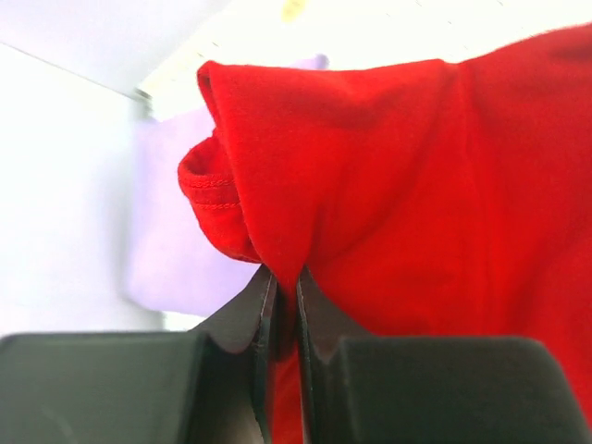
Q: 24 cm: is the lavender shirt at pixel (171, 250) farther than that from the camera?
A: Yes
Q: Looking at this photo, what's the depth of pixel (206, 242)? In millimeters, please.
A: 363 mm
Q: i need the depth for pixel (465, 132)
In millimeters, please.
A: 182 mm
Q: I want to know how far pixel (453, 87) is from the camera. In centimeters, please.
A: 17.8 cm
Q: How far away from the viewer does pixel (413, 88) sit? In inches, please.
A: 6.3 in
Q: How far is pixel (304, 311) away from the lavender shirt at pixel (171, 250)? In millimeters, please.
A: 328 mm
